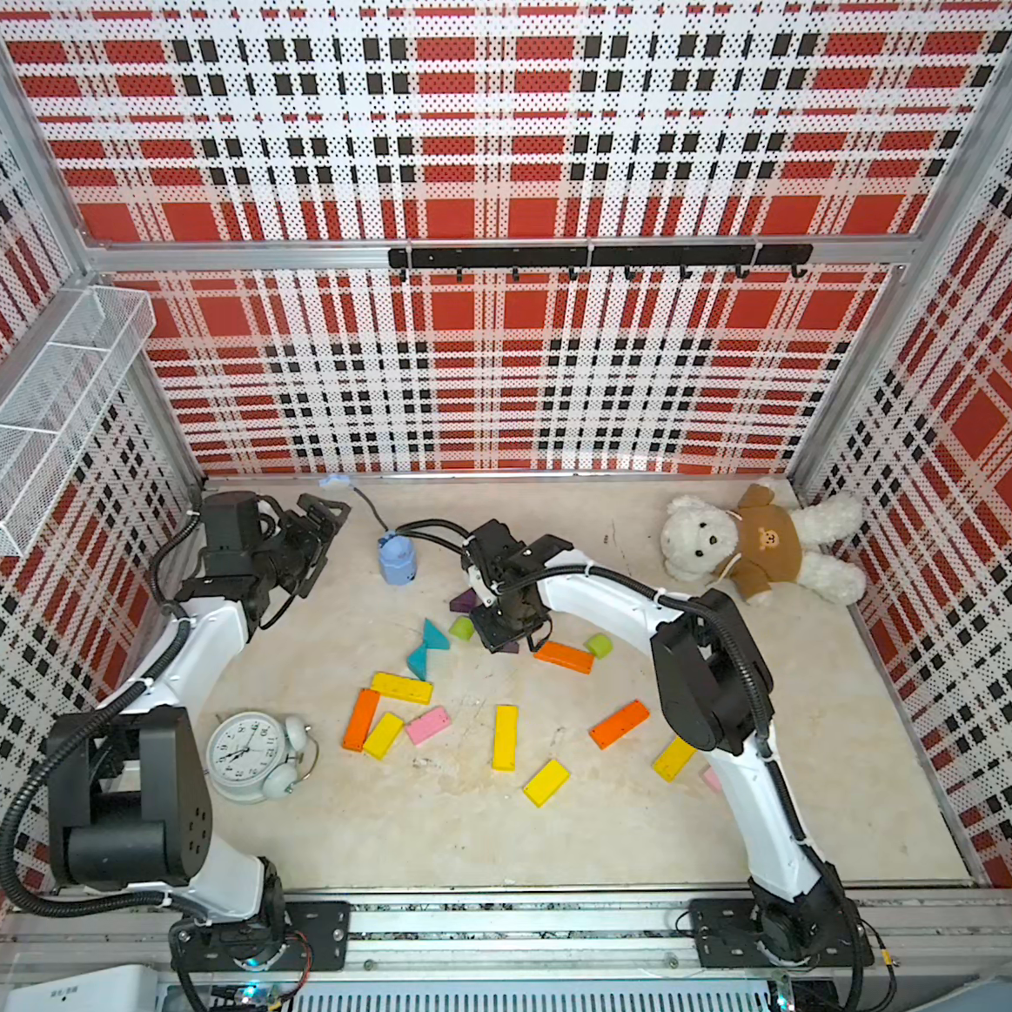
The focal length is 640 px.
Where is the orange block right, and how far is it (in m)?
(610, 729), 0.908 m
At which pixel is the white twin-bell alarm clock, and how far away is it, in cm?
(258, 759), 84.7 cm
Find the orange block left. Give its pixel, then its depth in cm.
(365, 707), 93.5 cm
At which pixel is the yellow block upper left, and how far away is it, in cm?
(413, 691), 94.2 cm
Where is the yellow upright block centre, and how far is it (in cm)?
(506, 756), 88.2 cm
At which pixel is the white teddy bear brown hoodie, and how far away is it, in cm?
(703, 542), 102.9 cm
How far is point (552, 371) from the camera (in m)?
1.113
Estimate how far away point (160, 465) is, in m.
1.163
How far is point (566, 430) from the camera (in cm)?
122.3
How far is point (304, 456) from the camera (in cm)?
125.5
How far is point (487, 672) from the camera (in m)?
0.976
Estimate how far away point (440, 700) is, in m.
0.943
